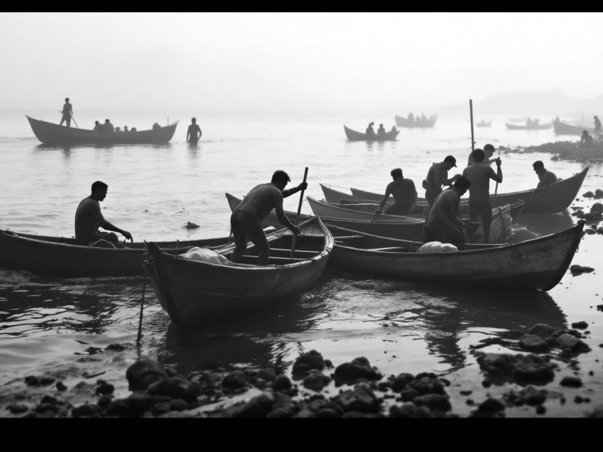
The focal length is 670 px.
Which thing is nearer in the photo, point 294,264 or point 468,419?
point 468,419

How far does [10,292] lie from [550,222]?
1189cm

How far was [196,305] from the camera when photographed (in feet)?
24.9

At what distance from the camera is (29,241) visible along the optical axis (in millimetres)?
9922

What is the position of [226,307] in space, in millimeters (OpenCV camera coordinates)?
(-883, 954, 7930)

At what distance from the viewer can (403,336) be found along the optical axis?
777cm

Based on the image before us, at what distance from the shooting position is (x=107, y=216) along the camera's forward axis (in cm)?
1842

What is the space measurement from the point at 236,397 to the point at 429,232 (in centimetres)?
528

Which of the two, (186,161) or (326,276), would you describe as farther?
(186,161)

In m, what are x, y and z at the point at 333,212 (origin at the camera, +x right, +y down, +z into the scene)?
(0.68, -0.29, 14.44)

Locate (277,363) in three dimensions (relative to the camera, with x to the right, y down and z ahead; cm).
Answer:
(-25, 142, 695)

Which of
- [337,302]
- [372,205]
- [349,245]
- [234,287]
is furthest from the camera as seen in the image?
[372,205]

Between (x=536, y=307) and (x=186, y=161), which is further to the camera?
(x=186, y=161)

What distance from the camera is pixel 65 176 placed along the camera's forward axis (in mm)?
27109

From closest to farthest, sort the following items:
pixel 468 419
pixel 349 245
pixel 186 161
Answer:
pixel 468 419 < pixel 349 245 < pixel 186 161

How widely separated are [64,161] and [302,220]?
21.9 meters

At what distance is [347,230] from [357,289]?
7.37ft

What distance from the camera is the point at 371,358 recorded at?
22.9ft

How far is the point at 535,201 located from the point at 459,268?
309 inches

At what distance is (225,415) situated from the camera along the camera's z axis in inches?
210

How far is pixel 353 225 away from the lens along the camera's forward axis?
42.5ft

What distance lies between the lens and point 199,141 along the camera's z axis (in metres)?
51.2

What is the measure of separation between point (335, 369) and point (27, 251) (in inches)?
228
